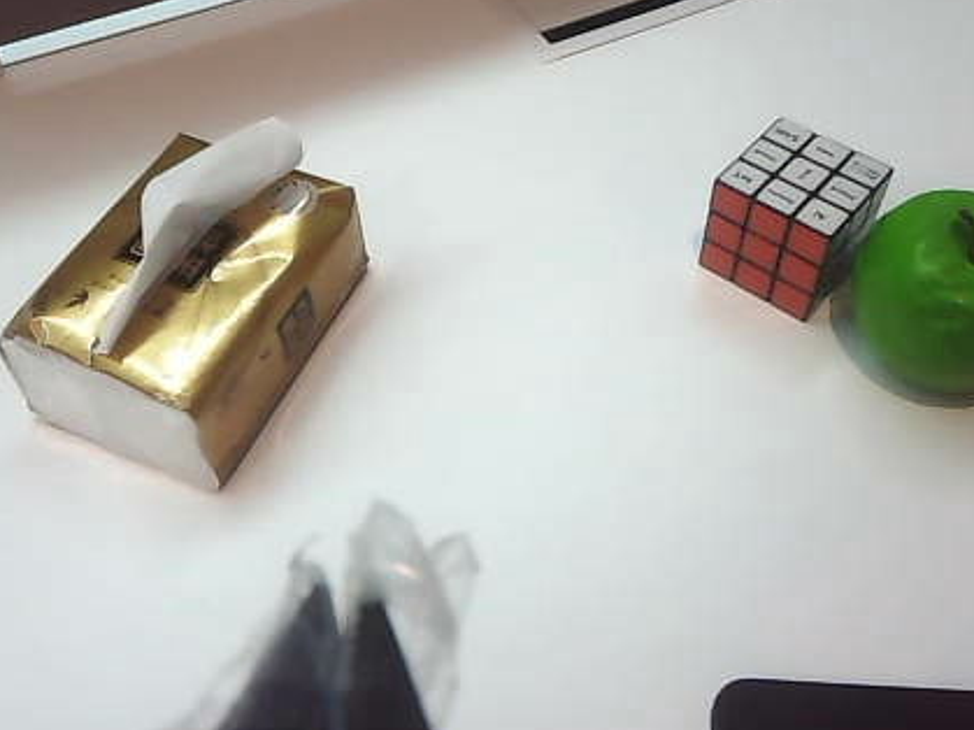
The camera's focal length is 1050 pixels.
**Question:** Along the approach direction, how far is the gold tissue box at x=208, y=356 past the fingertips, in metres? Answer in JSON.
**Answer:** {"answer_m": 0.270}

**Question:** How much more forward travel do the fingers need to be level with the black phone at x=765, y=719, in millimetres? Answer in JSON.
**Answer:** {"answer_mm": 167}

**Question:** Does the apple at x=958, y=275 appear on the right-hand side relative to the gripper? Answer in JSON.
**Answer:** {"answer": true}

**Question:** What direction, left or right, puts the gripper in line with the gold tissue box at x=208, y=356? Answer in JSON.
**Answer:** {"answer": "left"}

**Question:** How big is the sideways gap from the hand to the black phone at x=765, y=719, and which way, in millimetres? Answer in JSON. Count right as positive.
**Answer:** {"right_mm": 117}

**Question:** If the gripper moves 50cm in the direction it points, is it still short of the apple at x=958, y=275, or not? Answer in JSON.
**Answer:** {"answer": false}

